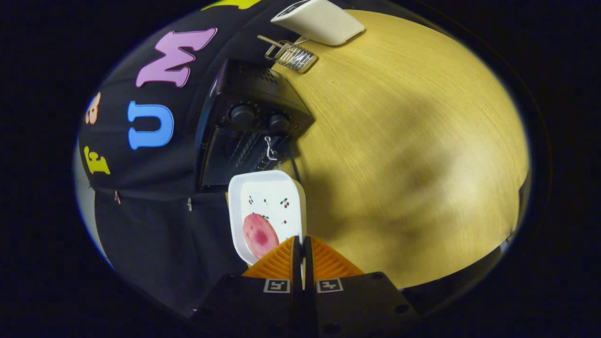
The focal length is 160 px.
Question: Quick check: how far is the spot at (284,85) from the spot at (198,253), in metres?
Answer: It comes to 1.077 metres.

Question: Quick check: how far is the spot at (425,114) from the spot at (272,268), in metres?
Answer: It comes to 0.258 metres.

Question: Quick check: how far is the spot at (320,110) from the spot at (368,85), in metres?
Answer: It comes to 0.114 metres.

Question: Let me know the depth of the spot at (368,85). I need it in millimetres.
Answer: That's 209 millimetres.

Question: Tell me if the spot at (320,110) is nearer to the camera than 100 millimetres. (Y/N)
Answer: N

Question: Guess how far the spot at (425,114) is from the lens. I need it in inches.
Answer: Its depth is about 5.9 inches.

